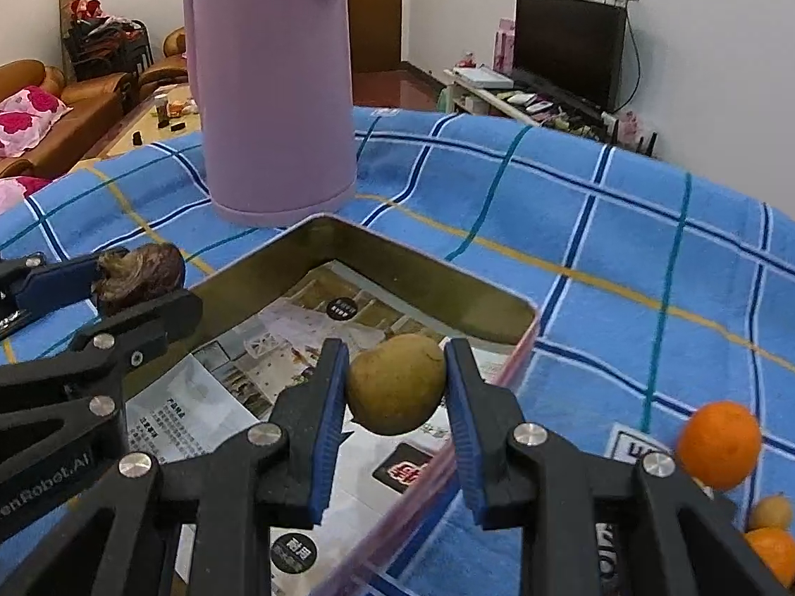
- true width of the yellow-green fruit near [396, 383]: 2.7 centimetres
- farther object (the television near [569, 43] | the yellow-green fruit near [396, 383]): The television
